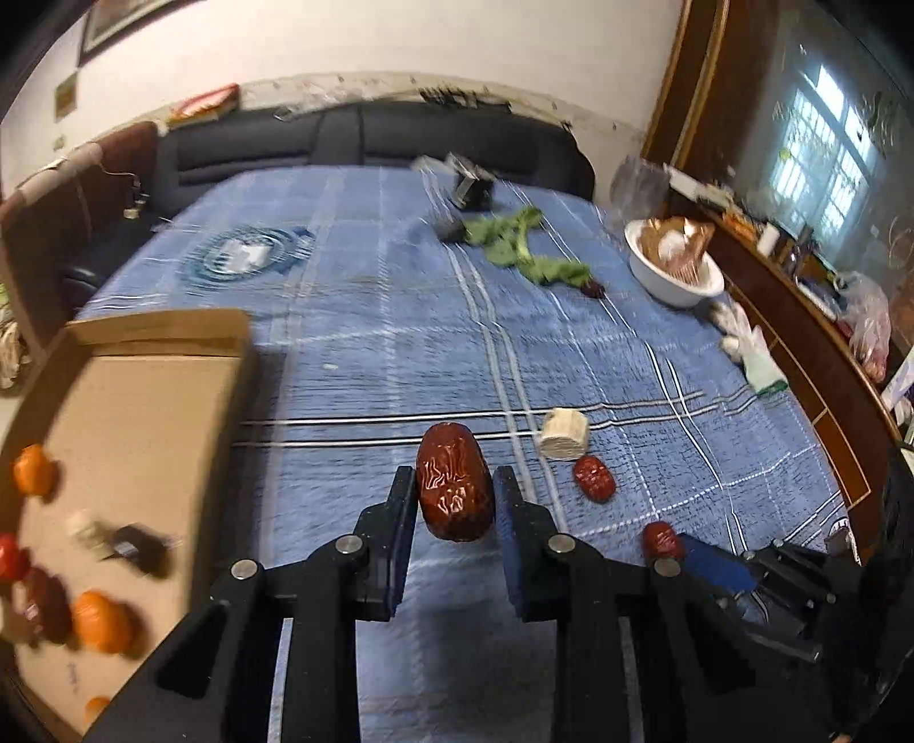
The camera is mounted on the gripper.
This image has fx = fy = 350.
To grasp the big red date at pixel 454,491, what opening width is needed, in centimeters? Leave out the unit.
2.5
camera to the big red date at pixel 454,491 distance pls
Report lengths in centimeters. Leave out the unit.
10.8
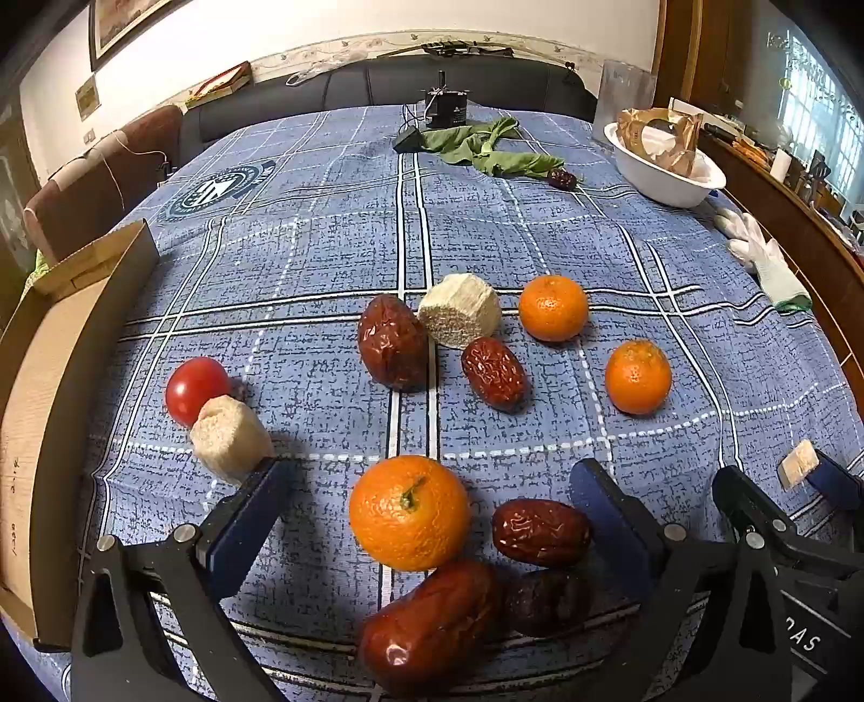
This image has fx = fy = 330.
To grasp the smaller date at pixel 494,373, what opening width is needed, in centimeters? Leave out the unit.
2.0
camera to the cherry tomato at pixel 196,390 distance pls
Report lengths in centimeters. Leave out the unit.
10.6
